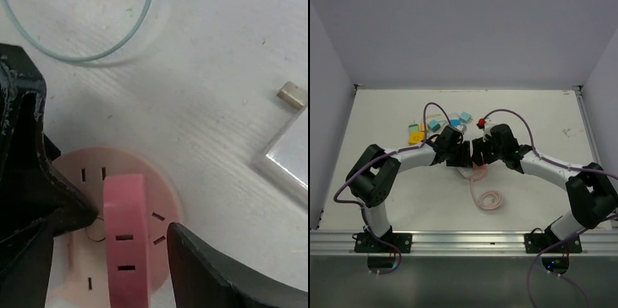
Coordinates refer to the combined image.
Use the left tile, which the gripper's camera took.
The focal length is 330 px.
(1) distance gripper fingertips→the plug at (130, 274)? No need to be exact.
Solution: 2 cm
